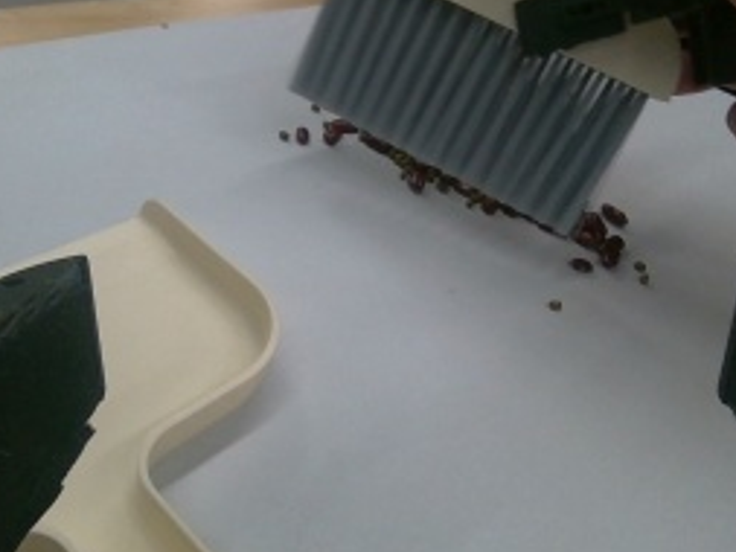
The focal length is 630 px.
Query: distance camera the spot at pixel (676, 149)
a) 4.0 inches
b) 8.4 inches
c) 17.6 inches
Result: c)
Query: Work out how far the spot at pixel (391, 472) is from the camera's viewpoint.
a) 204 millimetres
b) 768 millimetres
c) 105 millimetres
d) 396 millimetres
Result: a)
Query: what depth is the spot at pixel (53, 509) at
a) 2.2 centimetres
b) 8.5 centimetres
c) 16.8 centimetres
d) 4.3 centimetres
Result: c)
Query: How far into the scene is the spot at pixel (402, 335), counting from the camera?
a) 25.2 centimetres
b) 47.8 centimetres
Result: a)
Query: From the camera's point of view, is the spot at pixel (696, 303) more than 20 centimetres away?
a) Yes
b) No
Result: a)
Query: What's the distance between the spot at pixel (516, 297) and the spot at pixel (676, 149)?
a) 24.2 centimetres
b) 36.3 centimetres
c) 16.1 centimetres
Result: a)
